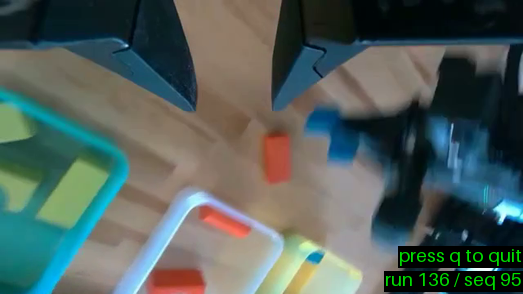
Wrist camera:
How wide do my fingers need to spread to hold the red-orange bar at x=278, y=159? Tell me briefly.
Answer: 0.037 m
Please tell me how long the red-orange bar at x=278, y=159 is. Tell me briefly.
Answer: Roughly 0.066 m at its longest.
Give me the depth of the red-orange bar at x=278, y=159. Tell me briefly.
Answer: 0.335 m, roughly.
